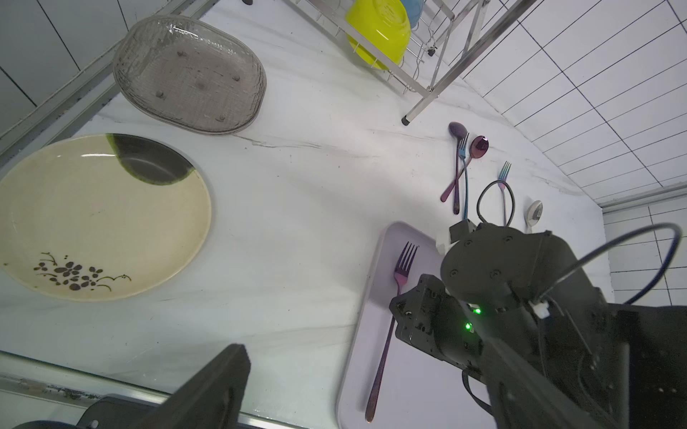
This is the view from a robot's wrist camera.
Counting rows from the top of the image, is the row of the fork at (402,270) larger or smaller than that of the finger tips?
Smaller
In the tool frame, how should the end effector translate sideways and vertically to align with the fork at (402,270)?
Right by 0.08 m, down by 0.15 m
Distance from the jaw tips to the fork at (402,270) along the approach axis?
~0.22 m
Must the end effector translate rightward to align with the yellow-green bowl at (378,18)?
Yes
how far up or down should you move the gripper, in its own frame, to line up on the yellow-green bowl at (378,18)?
Up by 0.17 m
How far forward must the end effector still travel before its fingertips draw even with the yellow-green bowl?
~0.37 m
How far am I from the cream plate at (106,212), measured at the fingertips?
~0.27 m
